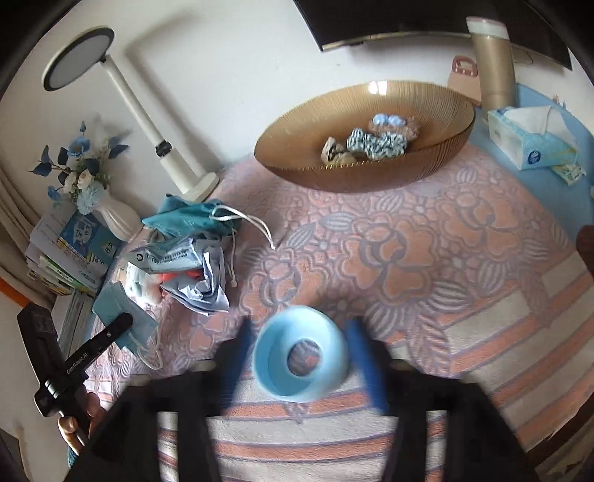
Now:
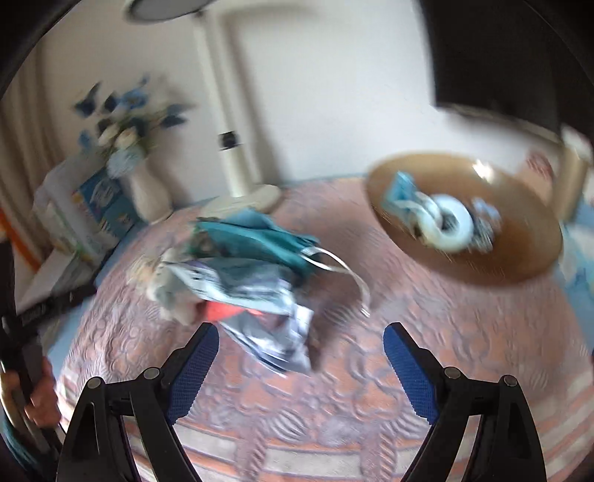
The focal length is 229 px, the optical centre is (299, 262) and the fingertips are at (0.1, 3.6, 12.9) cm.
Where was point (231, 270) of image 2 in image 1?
[165, 246]
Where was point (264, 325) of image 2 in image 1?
[191, 279]
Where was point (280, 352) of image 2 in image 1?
[199, 295]
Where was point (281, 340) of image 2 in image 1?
[199, 286]
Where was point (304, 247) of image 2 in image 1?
[212, 210]
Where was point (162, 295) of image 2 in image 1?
[133, 287]
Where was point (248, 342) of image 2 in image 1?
[181, 296]
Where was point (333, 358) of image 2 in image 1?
[249, 292]
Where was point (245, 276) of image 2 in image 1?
[169, 245]
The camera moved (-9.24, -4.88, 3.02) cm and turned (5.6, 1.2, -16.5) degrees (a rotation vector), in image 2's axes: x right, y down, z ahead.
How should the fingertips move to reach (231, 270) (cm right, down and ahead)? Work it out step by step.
In image 1: (165, 246)
Lens distortion: too large to triangulate
Estimated depth: about 19.8 cm
Right of the camera: about -6.0 cm
Down from the camera: about 0.8 cm
From the fingertips = (right, down, depth) - fingertips = (-6.0, 0.8, 19.8) - (0.1, 3.6, 12.9) = (-6.1, -2.8, 6.9) cm
If I closed now, would that point be between the fingertips? no
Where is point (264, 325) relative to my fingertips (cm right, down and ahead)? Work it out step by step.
In image 1: (191, 279)
Lens distortion: too large to triangulate
Estimated depth: about 18.7 cm
Right of the camera: about -3.0 cm
Down from the camera: about 5.4 cm
From the fingertips = (right, down, depth) - fingertips = (-3.0, 5.4, 18.7) - (0.1, 3.6, 12.9) = (-3.1, 1.8, 5.8) cm
If I closed now, would that point be between the fingertips? no
